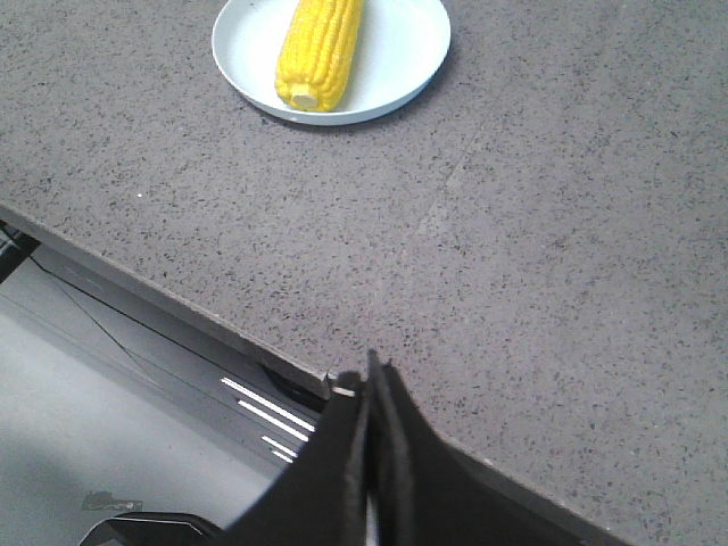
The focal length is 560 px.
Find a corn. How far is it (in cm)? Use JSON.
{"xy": [314, 59], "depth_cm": 38.0}
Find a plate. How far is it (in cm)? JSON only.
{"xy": [403, 46], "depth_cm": 44.9}
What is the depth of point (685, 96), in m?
0.418
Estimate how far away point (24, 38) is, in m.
0.468
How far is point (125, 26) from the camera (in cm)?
47.3
